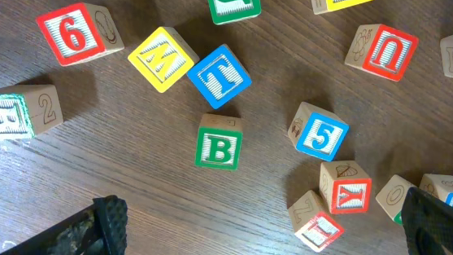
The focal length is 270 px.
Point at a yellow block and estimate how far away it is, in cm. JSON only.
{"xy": [163, 58], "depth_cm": 16.3}
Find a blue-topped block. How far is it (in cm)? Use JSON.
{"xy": [219, 76], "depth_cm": 16.9}
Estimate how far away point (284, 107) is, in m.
0.210
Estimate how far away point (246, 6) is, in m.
0.157
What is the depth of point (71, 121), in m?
0.201
